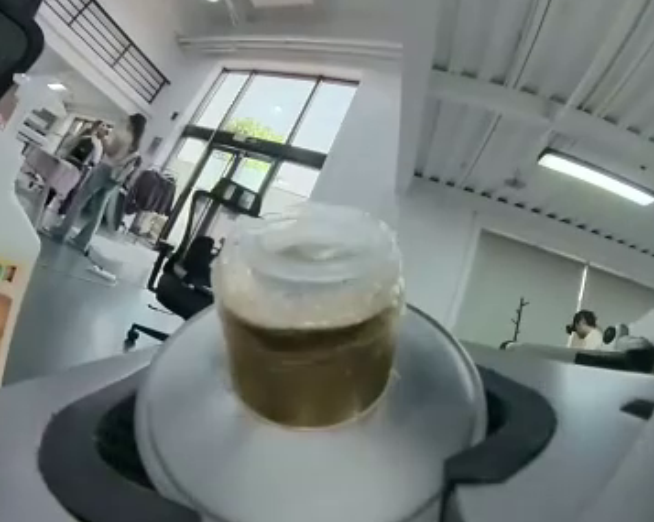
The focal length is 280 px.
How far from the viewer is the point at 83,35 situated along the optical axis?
2.802 meters

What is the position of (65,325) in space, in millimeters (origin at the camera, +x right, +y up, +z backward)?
(-1278, -383, -1062)

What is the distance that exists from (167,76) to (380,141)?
5.070m

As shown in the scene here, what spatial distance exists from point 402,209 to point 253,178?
2496 millimetres

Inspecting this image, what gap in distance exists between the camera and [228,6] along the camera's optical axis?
3776 millimetres

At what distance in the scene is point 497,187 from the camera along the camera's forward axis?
9.938ft

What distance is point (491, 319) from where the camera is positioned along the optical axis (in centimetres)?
330.7

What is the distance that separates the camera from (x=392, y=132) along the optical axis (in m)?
3.776

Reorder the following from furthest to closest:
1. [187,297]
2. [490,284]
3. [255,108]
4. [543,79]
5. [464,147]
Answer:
[255,108] → [490,284] → [464,147] → [543,79] → [187,297]

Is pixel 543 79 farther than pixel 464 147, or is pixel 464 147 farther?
pixel 464 147

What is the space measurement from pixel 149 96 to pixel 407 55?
588.8 centimetres

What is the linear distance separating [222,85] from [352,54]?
2937 mm

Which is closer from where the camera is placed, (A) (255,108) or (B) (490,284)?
(B) (490,284)

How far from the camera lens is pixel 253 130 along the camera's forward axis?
180.59 inches

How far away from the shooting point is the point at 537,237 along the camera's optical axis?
10.505 feet

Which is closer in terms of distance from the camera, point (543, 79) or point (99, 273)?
point (543, 79)

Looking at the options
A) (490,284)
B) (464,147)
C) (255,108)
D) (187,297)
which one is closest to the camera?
(187,297)

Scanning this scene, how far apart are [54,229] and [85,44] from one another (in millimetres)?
3884

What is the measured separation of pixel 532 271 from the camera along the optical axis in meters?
3.287

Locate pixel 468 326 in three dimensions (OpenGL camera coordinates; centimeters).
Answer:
(175.0, -86.1, -334.5)

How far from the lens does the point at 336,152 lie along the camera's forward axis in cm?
390.9

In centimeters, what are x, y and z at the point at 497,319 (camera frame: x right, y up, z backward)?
(213.7, -79.5, -329.4)

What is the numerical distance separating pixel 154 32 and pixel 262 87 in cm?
276.5
